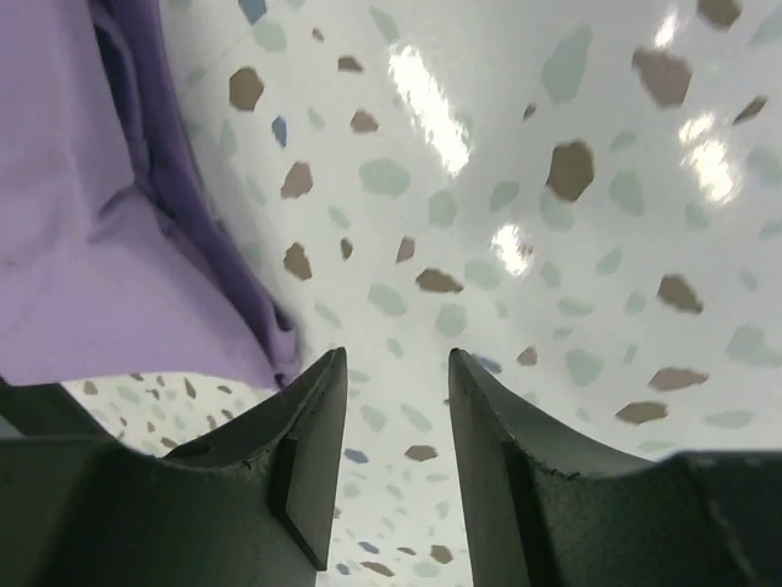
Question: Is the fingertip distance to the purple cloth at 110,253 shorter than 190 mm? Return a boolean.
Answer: true

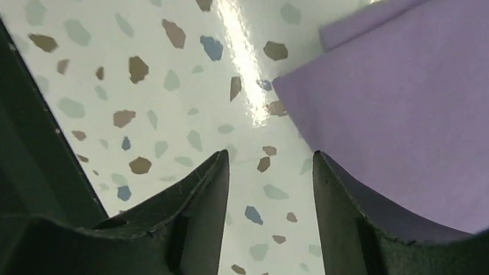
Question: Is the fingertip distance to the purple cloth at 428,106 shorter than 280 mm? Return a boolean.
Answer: true

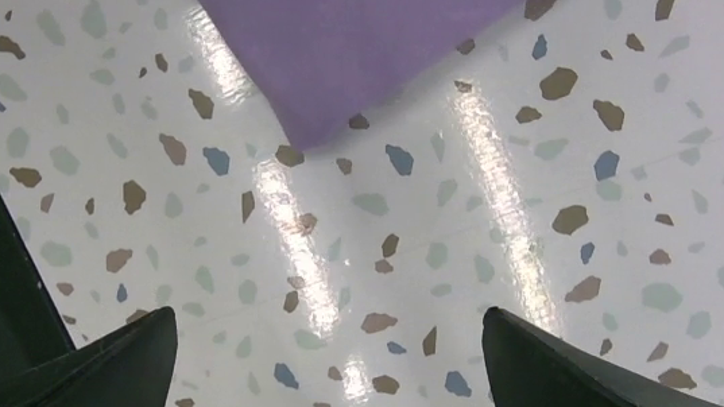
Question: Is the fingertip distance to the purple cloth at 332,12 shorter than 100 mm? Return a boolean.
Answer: false

